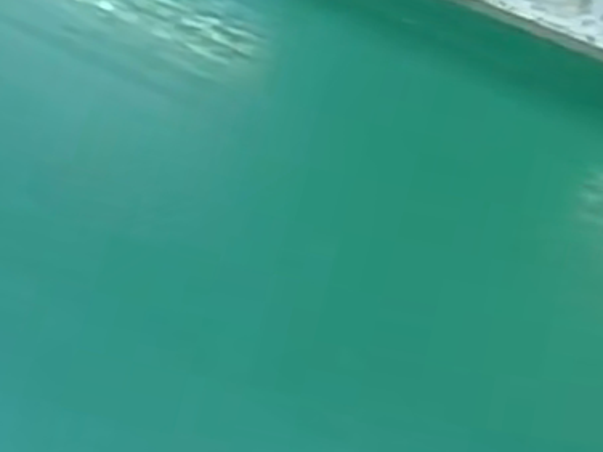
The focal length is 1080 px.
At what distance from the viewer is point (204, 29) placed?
0.484m

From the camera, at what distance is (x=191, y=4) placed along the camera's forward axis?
493 millimetres

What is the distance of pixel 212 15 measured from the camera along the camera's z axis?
0.490m

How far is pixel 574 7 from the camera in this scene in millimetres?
499

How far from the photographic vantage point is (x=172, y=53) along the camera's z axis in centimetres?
47.5

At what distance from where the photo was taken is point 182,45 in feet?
1.567

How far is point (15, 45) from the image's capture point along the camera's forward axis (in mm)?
468

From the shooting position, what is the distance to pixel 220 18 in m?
0.489

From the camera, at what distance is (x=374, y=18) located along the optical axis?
505mm
